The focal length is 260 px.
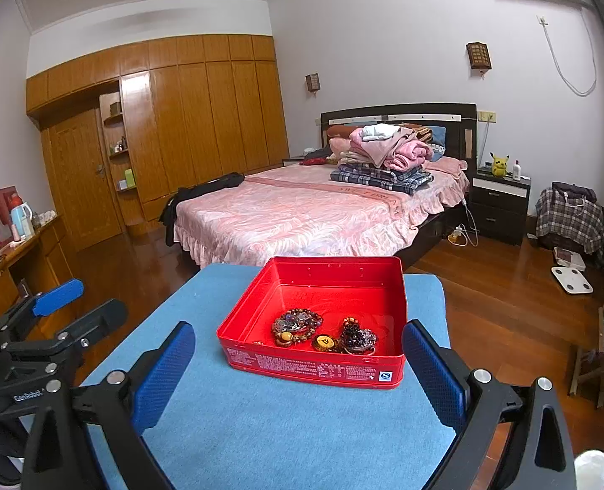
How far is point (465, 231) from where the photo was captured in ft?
5.459

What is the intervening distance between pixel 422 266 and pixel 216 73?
132.76 inches

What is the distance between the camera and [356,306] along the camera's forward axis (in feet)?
1.448

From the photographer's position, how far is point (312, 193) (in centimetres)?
141.2

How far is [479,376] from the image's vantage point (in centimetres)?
6.1

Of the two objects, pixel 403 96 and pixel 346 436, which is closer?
pixel 346 436

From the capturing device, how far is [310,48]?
2685 millimetres

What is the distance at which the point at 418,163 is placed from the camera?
130.1cm

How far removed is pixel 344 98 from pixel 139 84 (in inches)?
99.51

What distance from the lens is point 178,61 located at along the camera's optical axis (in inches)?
94.52

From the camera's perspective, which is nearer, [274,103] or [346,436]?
[346,436]

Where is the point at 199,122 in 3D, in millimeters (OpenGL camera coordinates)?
(-1324, 1595, -2886)

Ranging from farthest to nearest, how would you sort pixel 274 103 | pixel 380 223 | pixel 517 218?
pixel 274 103 → pixel 517 218 → pixel 380 223

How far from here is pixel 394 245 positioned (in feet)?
3.899

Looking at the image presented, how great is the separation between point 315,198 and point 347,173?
1.279ft

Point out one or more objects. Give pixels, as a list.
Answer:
- dark beaded bracelet (359, 335)
- brown beaded bracelet (295, 326)

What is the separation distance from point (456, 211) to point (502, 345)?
3.824 feet

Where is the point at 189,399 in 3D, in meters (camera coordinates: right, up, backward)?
(-0.156, -0.216, -0.288)
